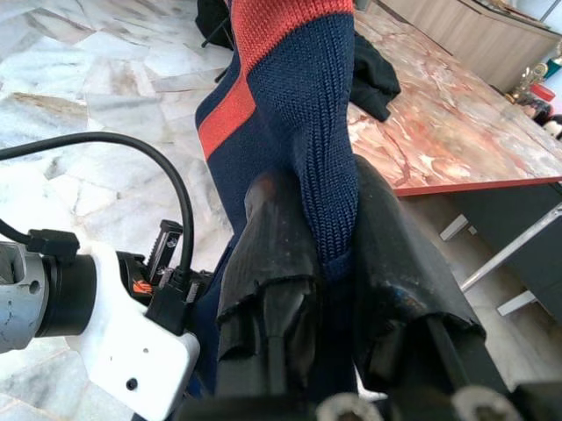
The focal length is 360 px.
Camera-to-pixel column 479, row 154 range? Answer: ~697 millimetres.
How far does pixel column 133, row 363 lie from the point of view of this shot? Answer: ~203 millimetres.
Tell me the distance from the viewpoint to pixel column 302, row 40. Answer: ~65 millimetres.
